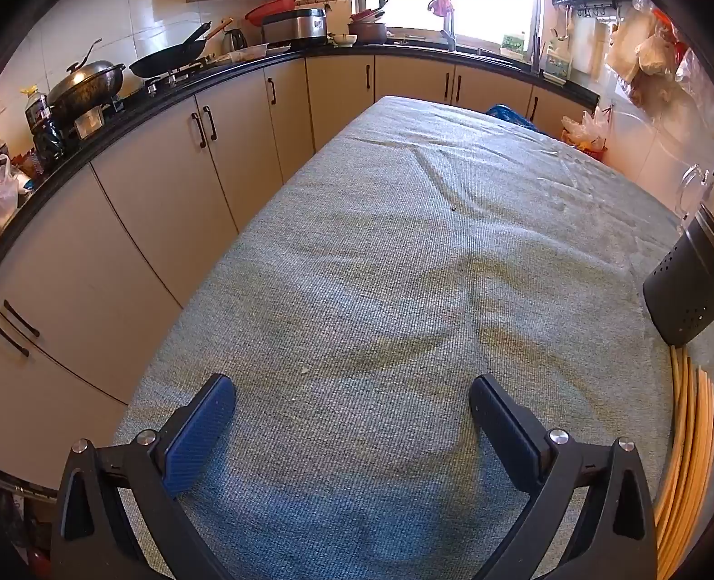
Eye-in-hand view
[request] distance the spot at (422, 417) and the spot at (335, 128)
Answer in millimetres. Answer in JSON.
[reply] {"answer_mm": 1538}
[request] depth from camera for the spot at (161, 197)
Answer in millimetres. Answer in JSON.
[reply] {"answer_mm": 619}
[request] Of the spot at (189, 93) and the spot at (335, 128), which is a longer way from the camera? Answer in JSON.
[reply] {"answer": "spot at (335, 128)"}
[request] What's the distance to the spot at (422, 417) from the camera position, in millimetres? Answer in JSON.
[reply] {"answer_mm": 103}
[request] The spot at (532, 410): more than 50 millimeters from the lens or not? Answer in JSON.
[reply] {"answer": true}
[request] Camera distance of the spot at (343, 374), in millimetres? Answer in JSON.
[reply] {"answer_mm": 115}
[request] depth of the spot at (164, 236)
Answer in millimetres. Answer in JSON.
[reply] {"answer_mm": 678}
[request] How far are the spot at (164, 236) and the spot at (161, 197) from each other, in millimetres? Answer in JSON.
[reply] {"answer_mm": 119}
